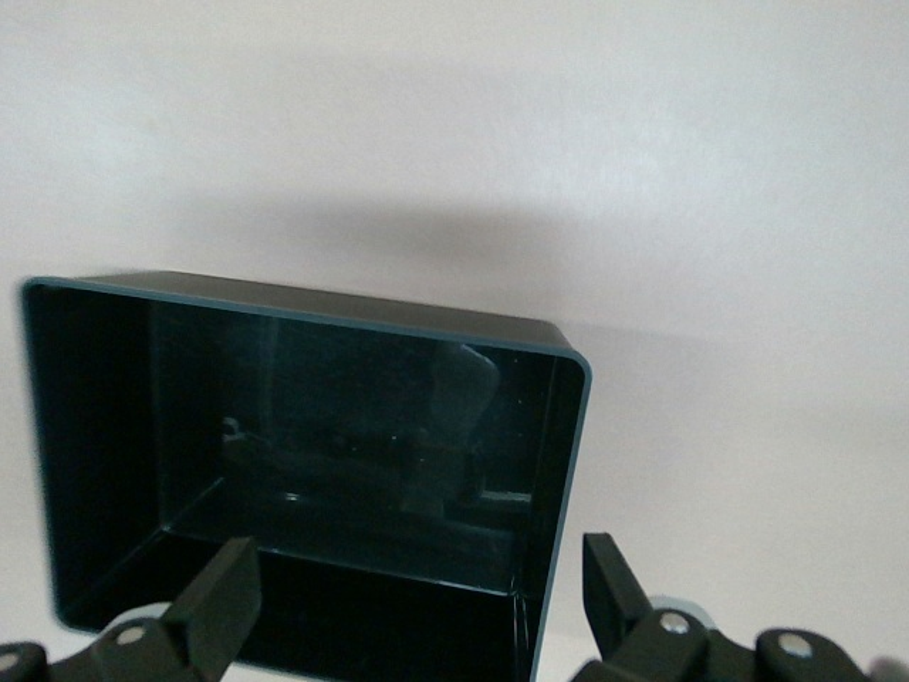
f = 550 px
The left/right gap between the gripper fingers and the box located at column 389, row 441 measures 3.9 cm left.
Only counting the approach direction, the box is forward of the fingertip plane by 25.2 cm.
